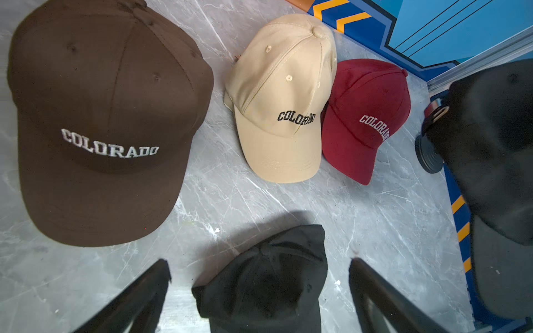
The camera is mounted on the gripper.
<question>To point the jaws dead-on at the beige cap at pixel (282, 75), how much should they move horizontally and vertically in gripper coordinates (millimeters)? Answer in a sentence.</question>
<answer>To line the gripper up with the beige cap at pixel (282, 75) in its own frame, it should move 29 millimeters right and 73 millimeters up.</answer>
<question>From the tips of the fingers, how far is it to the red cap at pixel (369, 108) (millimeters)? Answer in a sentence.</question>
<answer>Right now, the red cap at pixel (369, 108) is 373 millimeters from the gripper tips.</answer>
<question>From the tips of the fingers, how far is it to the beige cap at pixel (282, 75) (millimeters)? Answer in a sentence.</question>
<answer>Right now, the beige cap at pixel (282, 75) is 231 millimeters from the gripper tips.</answer>
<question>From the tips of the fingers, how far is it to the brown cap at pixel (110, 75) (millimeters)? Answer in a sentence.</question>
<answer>Right now, the brown cap at pixel (110, 75) is 178 millimeters from the gripper tips.</answer>
